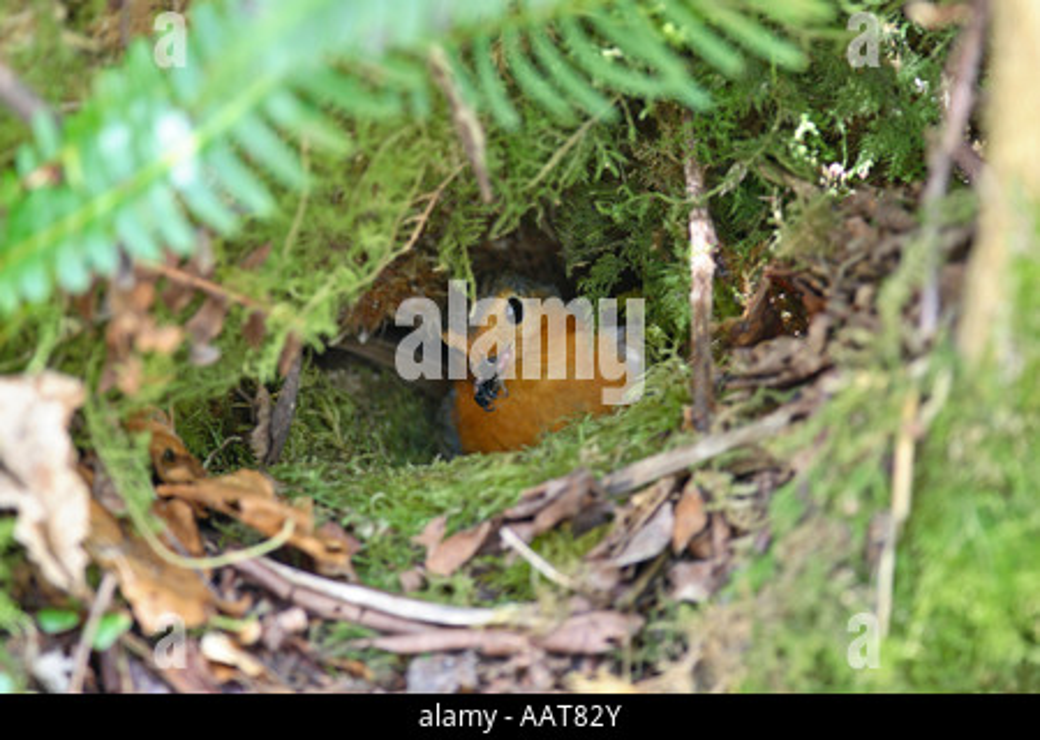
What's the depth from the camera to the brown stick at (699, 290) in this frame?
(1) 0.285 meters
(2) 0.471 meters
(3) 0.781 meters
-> 2
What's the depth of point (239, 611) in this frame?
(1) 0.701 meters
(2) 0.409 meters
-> 2
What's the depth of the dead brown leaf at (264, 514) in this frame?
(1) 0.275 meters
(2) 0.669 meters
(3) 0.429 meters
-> 3
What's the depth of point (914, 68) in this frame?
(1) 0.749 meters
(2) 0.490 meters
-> 2
